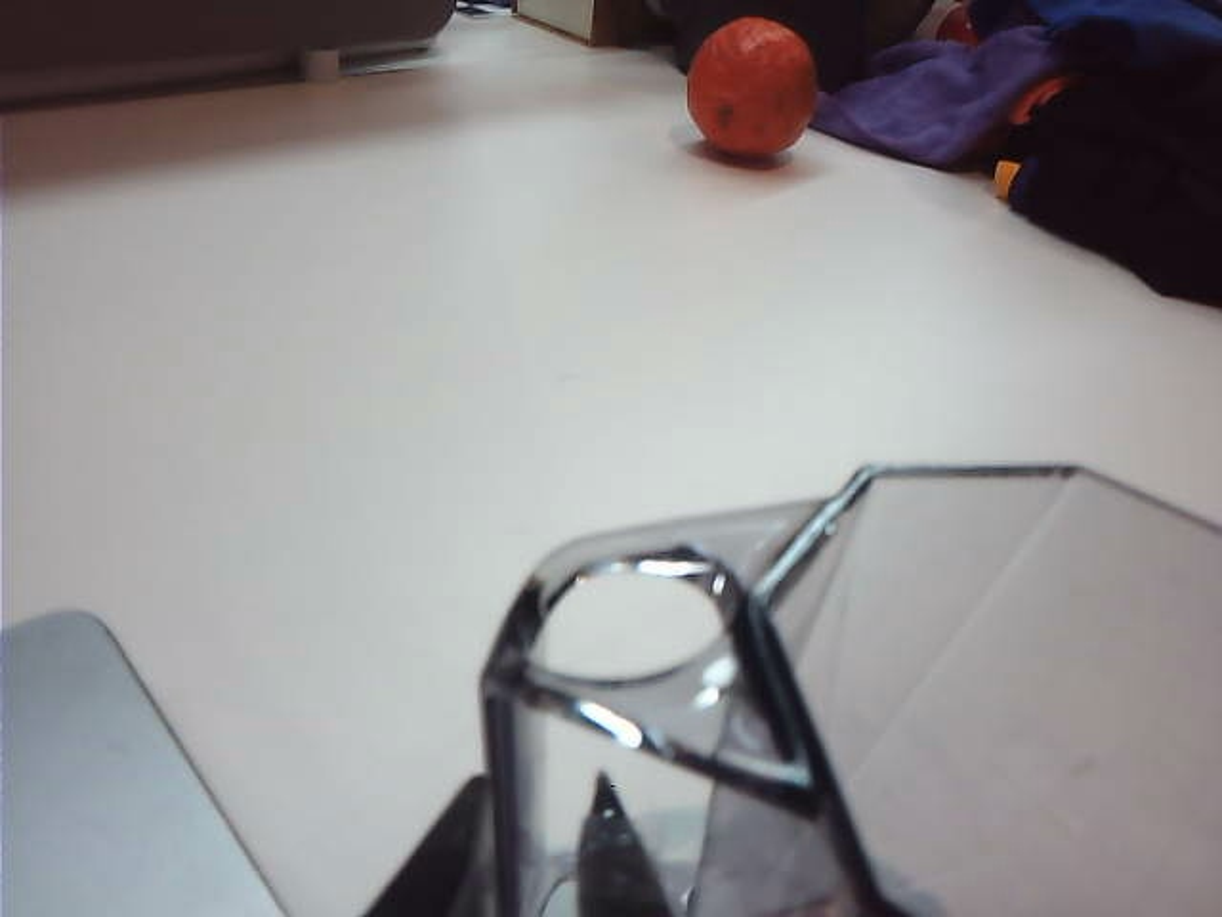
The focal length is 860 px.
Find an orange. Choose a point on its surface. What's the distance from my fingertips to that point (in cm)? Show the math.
Where the fingertips would meet: pixel (542, 808), depth ≈ 9.5 cm
Orange: pixel (755, 86), depth ≈ 49.7 cm
Ahead = object depth - fingertip depth = 49.7 - 9.5 = 40.2 cm
Right of the fingertips ≈ 8.2 cm
Down from the fingertips ≈ -25.1 cm
Distance = sqrt(ahead^2 + right^2 + down^2) = sqrt(40.2^2 + 8.2^2 + (-25.1)^2) = 48.1 cm
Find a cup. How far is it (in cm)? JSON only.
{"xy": [957, 690], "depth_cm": 22.2}
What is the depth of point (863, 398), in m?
0.33
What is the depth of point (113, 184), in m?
0.39
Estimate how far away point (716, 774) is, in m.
0.19
